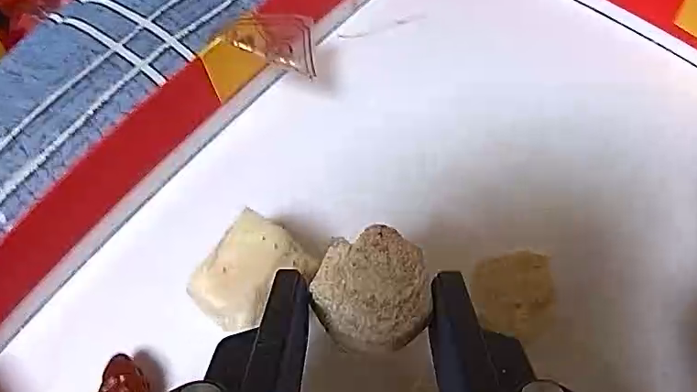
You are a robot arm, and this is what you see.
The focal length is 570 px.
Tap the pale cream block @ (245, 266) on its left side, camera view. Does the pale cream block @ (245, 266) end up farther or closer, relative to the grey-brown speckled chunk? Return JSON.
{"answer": "closer"}
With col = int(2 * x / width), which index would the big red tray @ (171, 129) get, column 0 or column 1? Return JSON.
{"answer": "column 0"}
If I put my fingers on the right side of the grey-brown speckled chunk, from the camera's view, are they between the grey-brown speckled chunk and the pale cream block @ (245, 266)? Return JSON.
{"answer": "no"}
